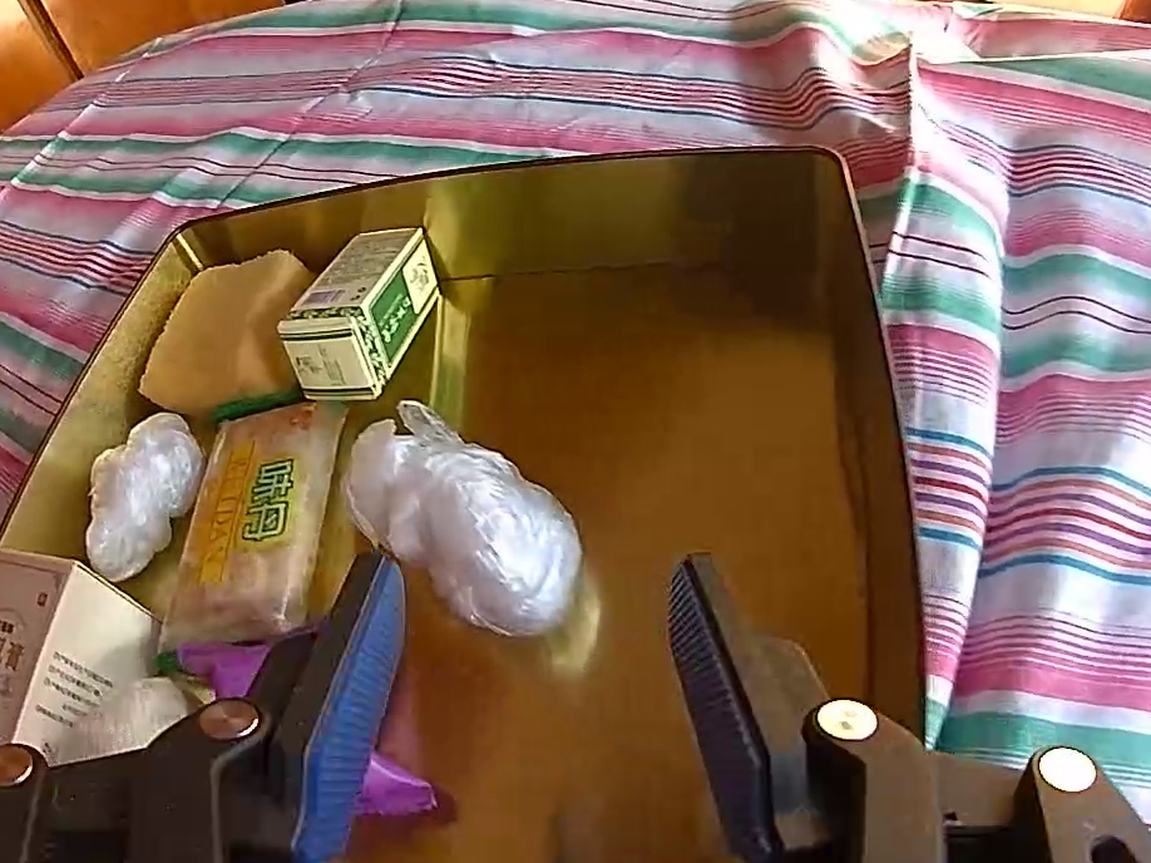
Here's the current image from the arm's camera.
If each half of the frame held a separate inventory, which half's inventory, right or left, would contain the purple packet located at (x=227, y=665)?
left
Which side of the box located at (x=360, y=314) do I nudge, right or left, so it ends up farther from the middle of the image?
right
